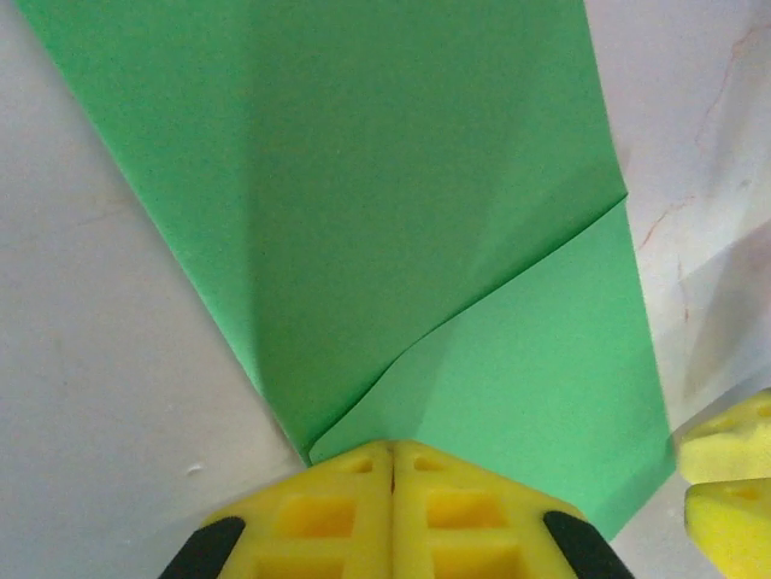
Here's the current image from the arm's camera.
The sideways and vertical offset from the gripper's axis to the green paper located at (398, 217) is 0.1 cm right and 4.6 cm up.
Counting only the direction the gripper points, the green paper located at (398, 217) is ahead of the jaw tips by 1.5 cm.
